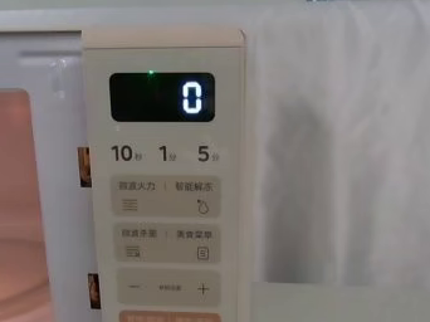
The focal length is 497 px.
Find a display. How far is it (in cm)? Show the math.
Location: (163, 96)
Opposite edges: (110, 97), (215, 97)
Span in the image = 215 - 110 = 105 px
Physical span ~ 5.3 cm
Distance from the camera = focal length * physical span / span in the image = 497 * 5.3 / 105 = 25.1 cm
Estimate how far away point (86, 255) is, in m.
0.28
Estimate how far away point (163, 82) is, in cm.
24.5
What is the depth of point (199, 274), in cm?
27.6
